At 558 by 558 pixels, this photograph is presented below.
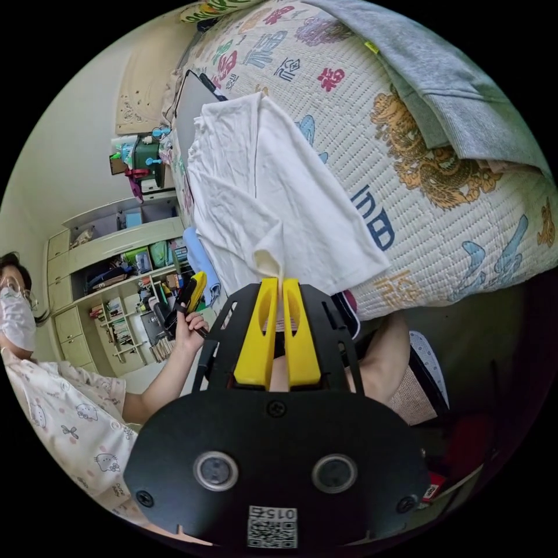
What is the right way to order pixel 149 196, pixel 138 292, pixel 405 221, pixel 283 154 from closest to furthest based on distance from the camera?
pixel 405 221, pixel 283 154, pixel 149 196, pixel 138 292

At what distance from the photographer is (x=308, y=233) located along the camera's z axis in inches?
8.47

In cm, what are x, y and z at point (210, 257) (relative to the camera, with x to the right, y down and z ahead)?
(-27.5, -10.8, 61.0)

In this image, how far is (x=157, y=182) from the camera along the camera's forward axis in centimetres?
135.7

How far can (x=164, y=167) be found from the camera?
1.160 metres

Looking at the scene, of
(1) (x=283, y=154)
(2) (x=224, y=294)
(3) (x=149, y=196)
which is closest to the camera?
(1) (x=283, y=154)

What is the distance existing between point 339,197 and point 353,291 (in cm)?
12.1

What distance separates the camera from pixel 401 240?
14.1 cm

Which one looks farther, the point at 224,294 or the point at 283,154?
the point at 224,294

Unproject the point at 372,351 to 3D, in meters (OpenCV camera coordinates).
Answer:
(0.206, 0.147, 0.310)

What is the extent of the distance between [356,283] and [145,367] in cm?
307.9

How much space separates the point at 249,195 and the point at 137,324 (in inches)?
111.24

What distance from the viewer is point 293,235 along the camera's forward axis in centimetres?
23.7

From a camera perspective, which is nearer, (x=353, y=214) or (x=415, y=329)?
(x=353, y=214)

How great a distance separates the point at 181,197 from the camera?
804 millimetres

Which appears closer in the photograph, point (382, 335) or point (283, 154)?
point (283, 154)

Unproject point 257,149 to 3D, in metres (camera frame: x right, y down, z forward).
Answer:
(-0.038, -0.238, 0.229)

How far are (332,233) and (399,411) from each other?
24.16 inches

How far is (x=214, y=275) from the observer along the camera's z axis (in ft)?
2.014

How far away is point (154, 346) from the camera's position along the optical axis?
1.679 metres

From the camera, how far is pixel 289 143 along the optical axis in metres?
0.189

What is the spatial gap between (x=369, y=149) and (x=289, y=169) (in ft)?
0.380

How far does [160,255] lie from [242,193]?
93.28 inches
